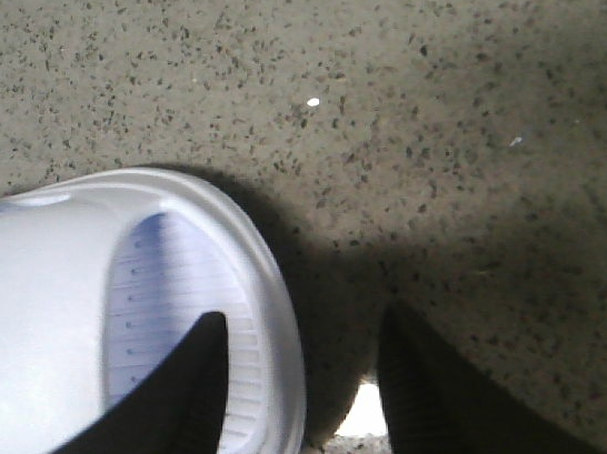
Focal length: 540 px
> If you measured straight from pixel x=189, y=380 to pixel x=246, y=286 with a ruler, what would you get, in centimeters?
6 centimeters
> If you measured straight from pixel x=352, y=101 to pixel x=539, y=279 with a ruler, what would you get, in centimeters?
7 centimeters
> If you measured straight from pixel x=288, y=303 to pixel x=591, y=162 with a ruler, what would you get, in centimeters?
9 centimeters
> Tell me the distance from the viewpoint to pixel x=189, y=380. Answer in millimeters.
86 millimeters
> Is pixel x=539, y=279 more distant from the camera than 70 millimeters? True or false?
true
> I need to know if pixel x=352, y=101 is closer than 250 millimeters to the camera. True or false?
true
